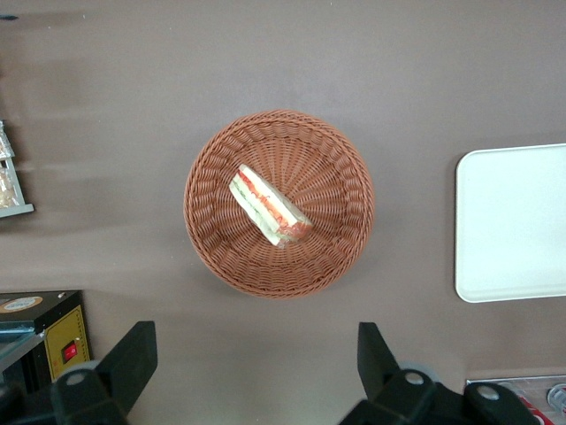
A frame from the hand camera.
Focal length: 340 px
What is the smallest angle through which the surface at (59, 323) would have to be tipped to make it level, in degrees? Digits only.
88
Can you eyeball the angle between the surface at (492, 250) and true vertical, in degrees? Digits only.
89
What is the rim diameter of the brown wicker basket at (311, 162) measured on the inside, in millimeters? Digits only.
274
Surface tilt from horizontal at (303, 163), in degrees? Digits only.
4
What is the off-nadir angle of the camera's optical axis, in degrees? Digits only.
10
